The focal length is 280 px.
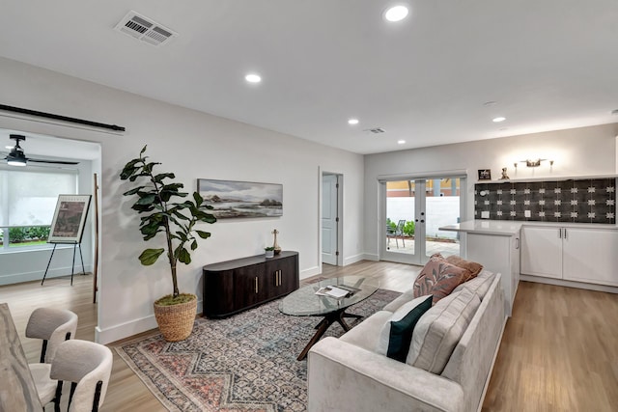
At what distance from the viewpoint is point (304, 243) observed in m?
5.23

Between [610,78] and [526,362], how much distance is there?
2835 mm

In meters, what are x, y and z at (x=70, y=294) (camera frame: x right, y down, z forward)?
(-3.72, 1.38, 4.32)

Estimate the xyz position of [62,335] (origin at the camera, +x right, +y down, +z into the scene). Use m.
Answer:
(-1.43, 0.75, 1.60)

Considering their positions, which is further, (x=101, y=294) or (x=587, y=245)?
(x=587, y=245)

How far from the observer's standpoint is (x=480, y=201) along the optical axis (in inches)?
213

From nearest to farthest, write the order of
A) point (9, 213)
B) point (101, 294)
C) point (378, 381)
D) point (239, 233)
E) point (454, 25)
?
point (378, 381)
point (454, 25)
point (101, 294)
point (239, 233)
point (9, 213)

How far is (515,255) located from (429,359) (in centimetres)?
304

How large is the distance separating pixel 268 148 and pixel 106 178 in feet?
7.59

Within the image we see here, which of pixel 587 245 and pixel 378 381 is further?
pixel 587 245

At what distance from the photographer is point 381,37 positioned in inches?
80.2

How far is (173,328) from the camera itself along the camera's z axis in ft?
9.23

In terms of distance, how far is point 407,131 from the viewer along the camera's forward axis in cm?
470

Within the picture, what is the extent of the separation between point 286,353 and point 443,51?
117 inches

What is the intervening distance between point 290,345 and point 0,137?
463 cm

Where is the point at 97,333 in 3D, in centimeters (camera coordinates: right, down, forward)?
(-217, 130, 284)

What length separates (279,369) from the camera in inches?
94.0

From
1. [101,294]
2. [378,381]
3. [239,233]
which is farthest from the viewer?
[239,233]

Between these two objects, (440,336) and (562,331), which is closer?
(440,336)

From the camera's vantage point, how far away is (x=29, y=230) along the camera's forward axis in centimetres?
528

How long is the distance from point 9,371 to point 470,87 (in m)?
3.93

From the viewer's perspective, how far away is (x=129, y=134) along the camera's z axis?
303 centimetres

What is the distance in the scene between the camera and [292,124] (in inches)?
169
